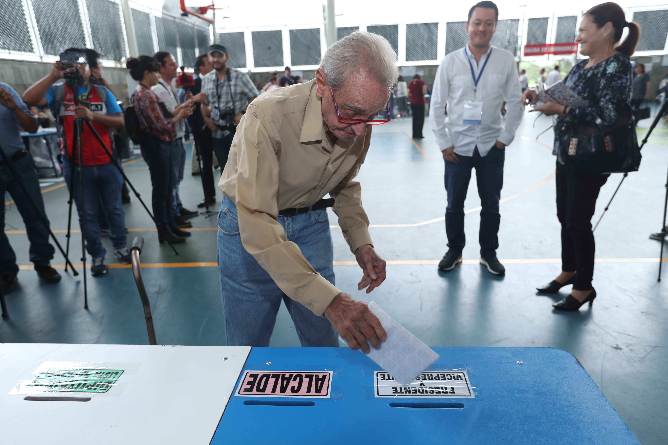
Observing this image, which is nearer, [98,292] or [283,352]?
[283,352]

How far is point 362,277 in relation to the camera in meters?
1.54

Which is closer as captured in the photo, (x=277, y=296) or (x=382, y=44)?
(x=382, y=44)

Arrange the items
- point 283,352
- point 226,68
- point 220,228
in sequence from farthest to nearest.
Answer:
1. point 226,68
2. point 220,228
3. point 283,352

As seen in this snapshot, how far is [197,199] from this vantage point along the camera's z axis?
19.1 feet

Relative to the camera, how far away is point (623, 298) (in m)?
2.85

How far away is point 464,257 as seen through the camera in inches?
144

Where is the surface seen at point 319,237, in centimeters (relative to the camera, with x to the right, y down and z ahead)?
(-6, 6, 154)

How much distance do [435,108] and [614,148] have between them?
1334 mm

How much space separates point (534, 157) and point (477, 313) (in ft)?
20.2

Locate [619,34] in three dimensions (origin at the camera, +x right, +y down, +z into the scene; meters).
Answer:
(1.69, -1.12, 2.38)

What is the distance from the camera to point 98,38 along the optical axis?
11891 mm

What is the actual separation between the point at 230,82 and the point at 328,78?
149 inches

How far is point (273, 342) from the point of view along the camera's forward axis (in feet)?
8.20

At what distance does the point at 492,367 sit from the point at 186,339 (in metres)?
2.08

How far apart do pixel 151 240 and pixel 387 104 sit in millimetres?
3827

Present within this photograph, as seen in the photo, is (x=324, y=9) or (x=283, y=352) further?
(x=324, y=9)

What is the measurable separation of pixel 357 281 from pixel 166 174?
2265 millimetres

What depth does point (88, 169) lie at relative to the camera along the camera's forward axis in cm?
337

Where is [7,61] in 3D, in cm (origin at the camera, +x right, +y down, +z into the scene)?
(-696, -342, 853)

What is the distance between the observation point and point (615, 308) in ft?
8.95

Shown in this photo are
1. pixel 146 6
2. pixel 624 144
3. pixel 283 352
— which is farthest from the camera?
pixel 146 6

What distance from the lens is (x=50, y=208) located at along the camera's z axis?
17.9ft
